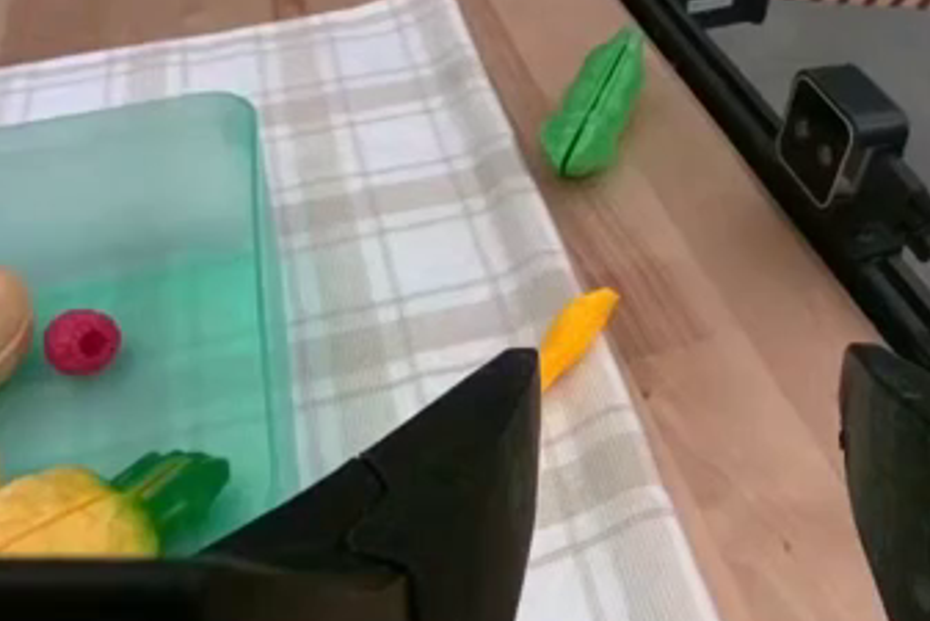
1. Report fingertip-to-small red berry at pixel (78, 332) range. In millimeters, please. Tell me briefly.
264 millimetres in a straight line.
